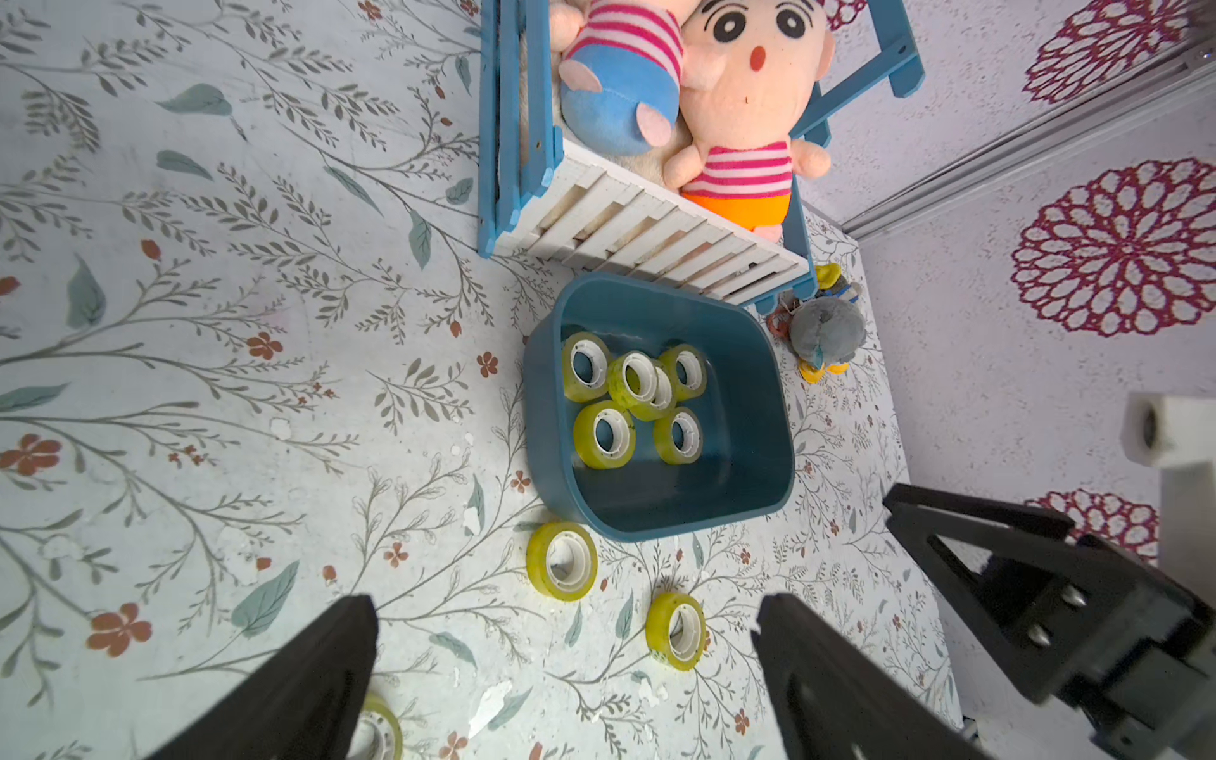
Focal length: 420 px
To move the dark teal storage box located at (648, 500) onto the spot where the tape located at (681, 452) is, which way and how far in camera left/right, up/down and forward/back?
32 mm to the right, 35 mm up, 14 mm forward
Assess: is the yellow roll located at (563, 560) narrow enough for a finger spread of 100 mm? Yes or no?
yes
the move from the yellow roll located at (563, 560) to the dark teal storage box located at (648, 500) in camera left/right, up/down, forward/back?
68 mm to the right, 23 mm up, 61 mm forward
